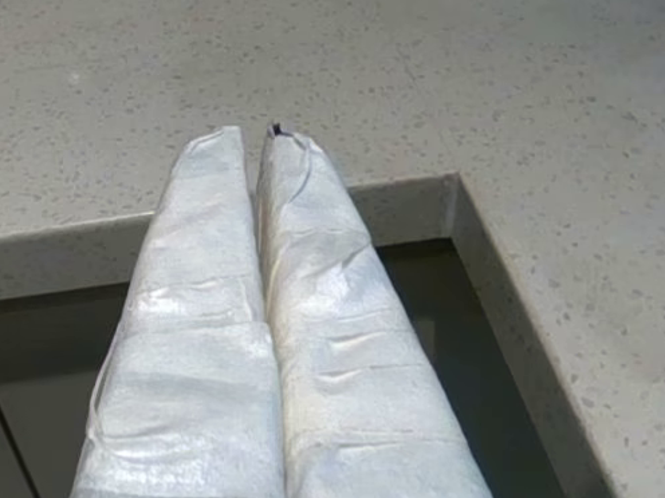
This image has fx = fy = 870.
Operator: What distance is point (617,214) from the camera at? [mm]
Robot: 341 mm.
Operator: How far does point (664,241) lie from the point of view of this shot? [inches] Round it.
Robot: 13 in.
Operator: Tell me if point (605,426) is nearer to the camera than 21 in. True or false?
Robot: True.
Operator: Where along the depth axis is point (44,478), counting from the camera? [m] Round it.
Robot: 0.47 m.
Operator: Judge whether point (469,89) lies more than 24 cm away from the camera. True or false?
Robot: True.
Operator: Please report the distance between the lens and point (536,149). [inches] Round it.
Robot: 14 in.
